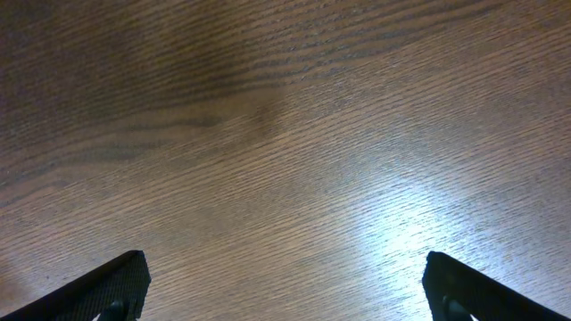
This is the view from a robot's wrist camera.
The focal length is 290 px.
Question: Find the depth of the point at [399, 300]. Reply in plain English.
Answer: The depth of the point at [399, 300] is 19.4 cm.

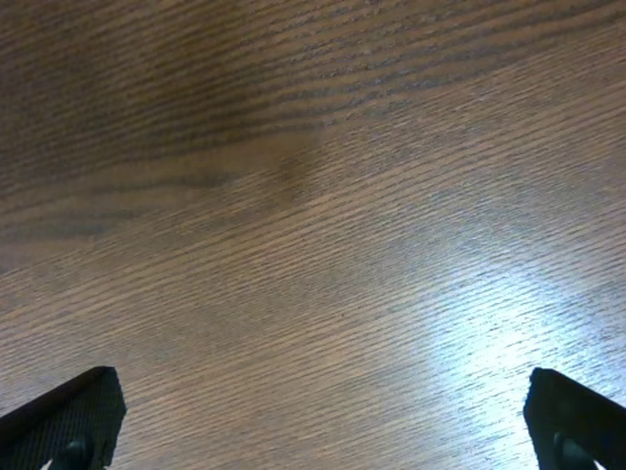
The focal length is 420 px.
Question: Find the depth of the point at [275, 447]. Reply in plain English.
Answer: The depth of the point at [275, 447] is 19.2 cm.

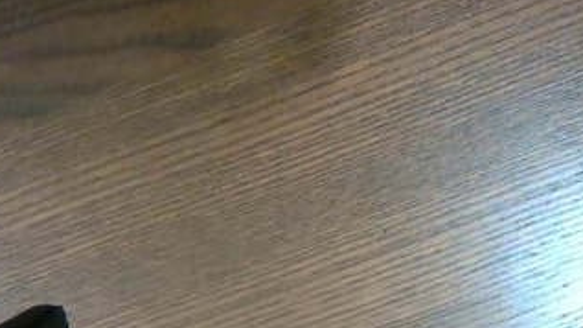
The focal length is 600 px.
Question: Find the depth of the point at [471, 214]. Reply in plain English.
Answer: The depth of the point at [471, 214] is 17.6 cm.

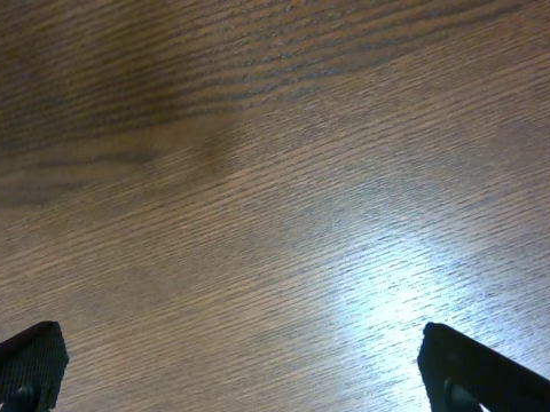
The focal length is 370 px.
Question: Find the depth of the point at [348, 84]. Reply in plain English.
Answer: The depth of the point at [348, 84] is 16.8 cm.

